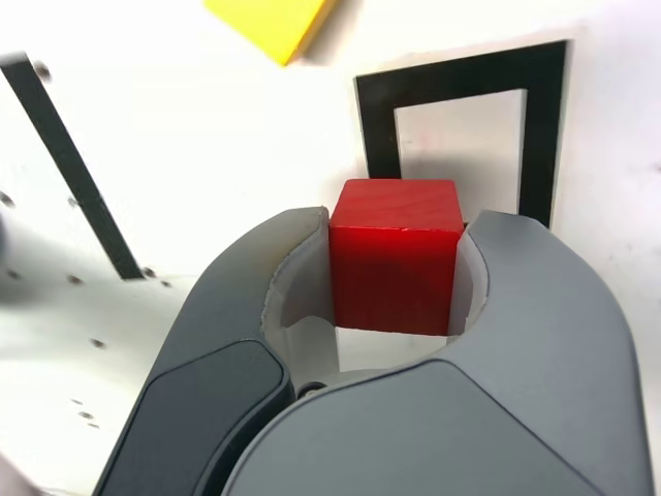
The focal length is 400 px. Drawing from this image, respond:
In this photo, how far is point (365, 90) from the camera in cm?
20.1

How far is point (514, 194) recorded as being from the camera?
8.65 inches

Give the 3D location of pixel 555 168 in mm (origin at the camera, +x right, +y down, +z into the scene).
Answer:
(119, -42, 209)

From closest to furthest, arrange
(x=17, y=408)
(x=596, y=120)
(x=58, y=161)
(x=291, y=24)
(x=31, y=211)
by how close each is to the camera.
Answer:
1. (x=291, y=24)
2. (x=596, y=120)
3. (x=58, y=161)
4. (x=31, y=211)
5. (x=17, y=408)

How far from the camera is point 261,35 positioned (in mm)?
158

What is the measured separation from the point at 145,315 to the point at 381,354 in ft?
0.603

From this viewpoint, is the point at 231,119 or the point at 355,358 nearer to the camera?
the point at 231,119

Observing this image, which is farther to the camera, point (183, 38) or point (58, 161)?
point (58, 161)

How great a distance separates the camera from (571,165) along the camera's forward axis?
0.207 m

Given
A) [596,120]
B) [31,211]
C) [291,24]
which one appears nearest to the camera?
[291,24]

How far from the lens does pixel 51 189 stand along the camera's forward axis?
0.259 meters

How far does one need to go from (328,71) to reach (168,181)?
0.117 meters

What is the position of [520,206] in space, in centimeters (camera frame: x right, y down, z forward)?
(10.7, -2.4, 22.3)

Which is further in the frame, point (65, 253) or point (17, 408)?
point (17, 408)

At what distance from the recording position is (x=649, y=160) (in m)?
0.201

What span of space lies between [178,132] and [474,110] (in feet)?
0.524

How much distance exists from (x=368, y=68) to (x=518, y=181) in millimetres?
100

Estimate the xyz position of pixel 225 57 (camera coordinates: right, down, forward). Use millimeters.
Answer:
(-51, -96, 202)

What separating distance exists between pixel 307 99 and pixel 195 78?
6.0cm

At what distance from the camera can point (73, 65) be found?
21.4 centimetres

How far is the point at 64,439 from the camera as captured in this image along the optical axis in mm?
432

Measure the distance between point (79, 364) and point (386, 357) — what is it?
0.894ft

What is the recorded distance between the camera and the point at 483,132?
20.5 centimetres
